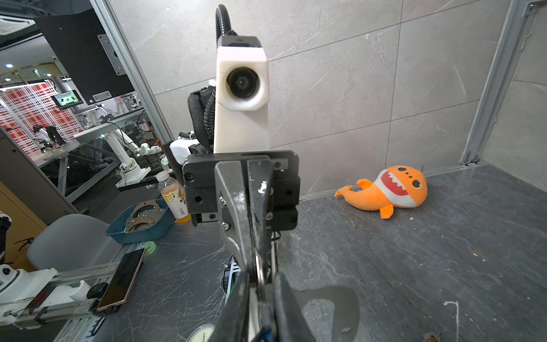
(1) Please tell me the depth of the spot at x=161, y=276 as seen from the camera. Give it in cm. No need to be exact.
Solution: 57 centimetres
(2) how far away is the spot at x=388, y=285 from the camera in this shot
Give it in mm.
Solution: 410 millimetres
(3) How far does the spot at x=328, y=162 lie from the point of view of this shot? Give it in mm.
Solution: 711 millimetres
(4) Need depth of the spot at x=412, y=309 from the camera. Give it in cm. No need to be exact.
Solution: 37 centimetres
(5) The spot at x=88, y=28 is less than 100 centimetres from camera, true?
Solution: Yes
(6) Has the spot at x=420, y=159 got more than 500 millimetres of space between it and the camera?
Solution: Yes
